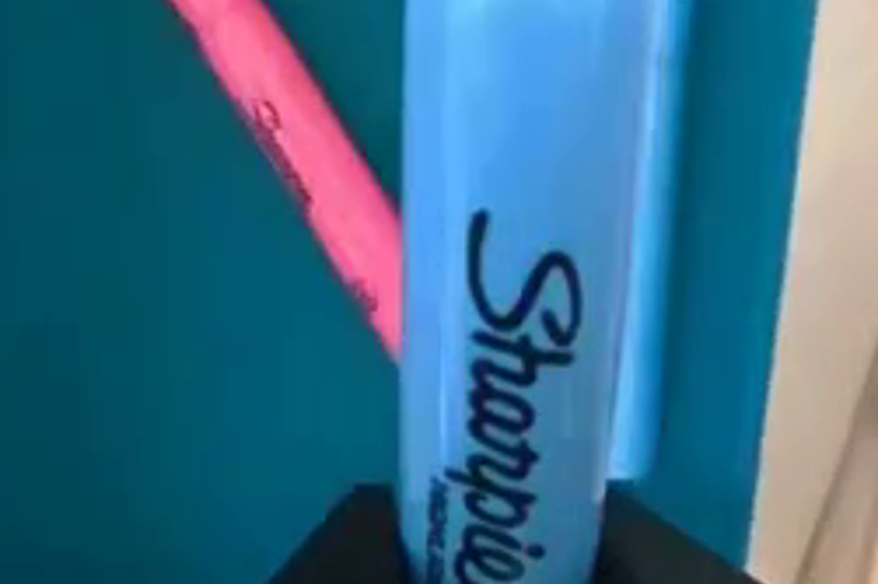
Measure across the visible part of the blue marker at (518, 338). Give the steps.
Physical size ~ 1.7 cm
Opposite edges: (405, 337), (636, 340)
Apparent size = sqrt((636 - 405)**2 + (340 - 337)**2) = 231 px
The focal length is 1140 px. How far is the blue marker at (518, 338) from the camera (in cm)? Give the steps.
Distance = focal length * physical size / apparent size = 1140 * 1.7 / 231 = 8.4 cm
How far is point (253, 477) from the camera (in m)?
0.286
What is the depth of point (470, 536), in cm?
8.5
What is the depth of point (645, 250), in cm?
25.1
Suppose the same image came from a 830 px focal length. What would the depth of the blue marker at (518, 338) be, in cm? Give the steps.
Distance = focal length * physical size / apparent size = 830 * 1.7 / 231 = 6.1 cm
